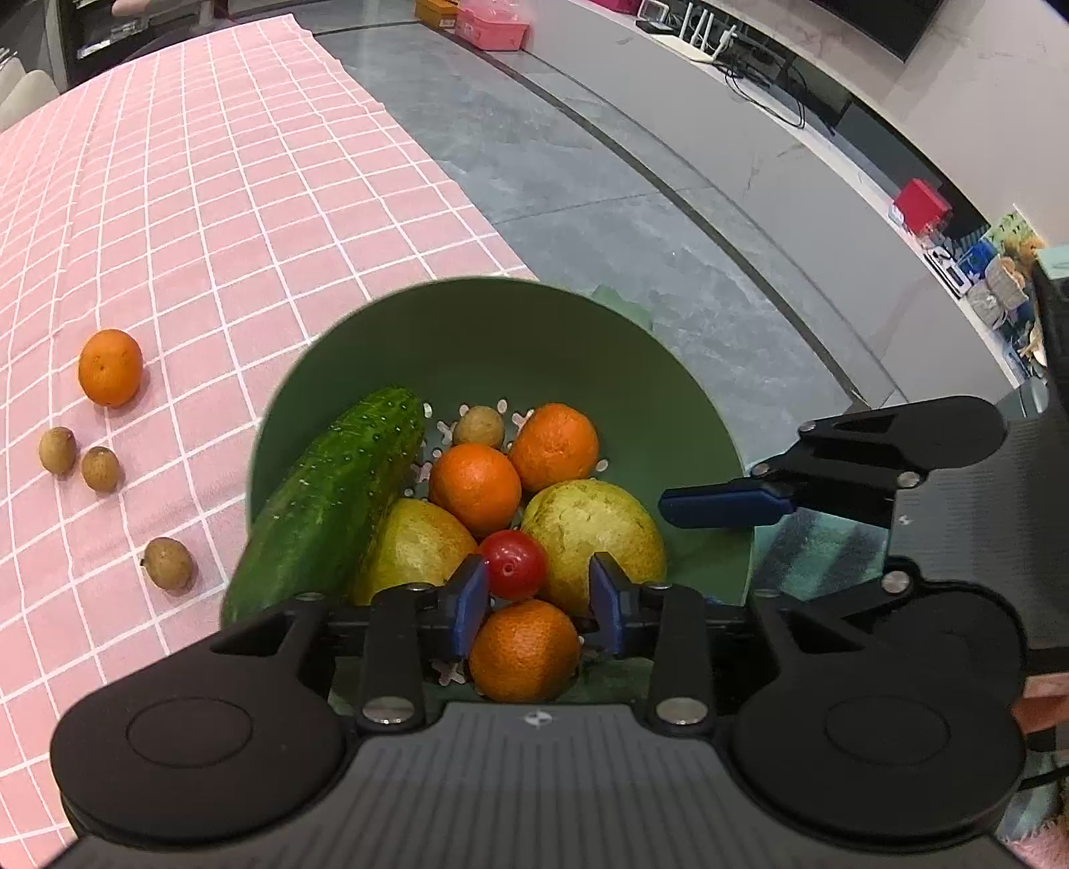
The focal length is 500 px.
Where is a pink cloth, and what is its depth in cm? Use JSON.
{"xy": [201, 201], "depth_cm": 30.3}
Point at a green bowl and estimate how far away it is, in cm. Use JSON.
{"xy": [468, 335], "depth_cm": 23.1}
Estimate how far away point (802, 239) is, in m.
1.124
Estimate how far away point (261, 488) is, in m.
0.153
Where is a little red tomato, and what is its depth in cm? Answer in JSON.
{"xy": [513, 563], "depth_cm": 17.9}
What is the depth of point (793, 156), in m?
1.015
